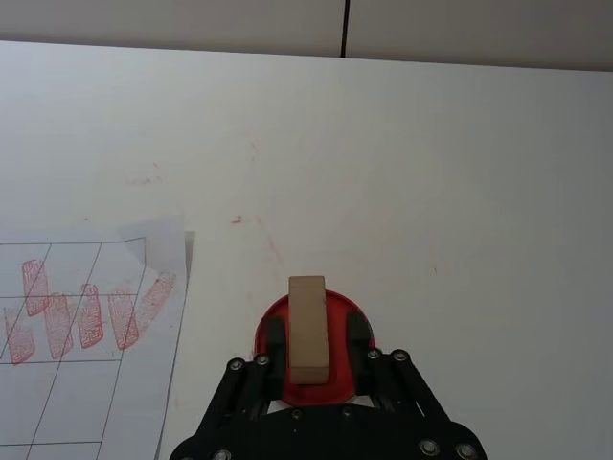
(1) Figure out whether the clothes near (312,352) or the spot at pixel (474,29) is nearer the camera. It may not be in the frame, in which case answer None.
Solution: None
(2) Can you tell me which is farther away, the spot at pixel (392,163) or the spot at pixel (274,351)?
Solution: the spot at pixel (392,163)
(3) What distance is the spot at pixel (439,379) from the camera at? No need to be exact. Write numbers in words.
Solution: twenty-one centimetres
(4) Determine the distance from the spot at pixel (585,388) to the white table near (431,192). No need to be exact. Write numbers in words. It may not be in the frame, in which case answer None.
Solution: sixteen centimetres
